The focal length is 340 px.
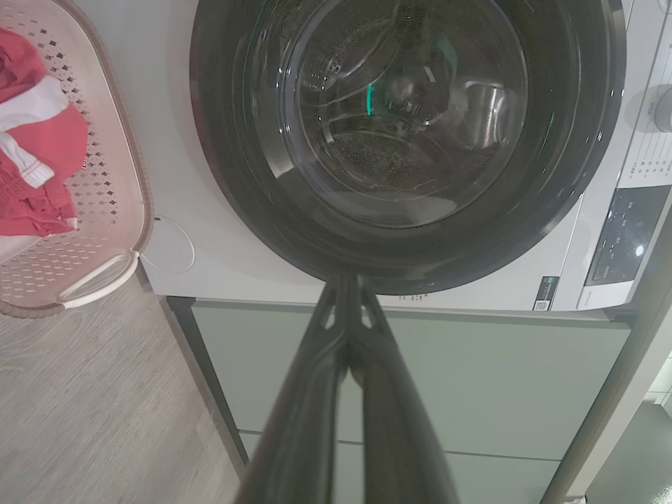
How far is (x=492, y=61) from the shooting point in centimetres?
40.3

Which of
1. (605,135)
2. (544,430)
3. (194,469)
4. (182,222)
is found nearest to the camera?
(605,135)

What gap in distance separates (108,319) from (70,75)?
39.5 centimetres

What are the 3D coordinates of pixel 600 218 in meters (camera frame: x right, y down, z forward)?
(0.378, -0.049, 0.459)

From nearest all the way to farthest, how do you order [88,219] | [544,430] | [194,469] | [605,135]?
1. [605,135]
2. [88,219]
3. [544,430]
4. [194,469]

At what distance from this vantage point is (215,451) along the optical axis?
96.2cm

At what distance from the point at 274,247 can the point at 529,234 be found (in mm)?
356

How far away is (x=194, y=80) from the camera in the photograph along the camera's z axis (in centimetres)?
43.2

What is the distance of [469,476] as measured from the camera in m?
0.832

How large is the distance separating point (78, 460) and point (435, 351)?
63.6 cm

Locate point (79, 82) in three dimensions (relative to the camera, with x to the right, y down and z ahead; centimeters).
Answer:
(-31.0, -20.6, 42.9)

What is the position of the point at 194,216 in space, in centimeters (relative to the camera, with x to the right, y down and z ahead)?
(-22.9, -5.8, 57.7)

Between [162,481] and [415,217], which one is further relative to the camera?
[162,481]

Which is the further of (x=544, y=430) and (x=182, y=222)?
(x=544, y=430)

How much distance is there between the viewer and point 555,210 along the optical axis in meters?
0.414

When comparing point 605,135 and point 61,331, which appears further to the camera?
point 61,331

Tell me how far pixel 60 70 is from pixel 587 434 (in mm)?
1114

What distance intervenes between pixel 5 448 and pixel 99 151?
0.412 m

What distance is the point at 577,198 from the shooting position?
1.327 feet

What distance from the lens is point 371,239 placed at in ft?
1.672

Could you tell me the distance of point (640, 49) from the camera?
362mm

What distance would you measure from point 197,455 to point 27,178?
807 mm

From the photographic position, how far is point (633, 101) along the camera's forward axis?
1.269 ft
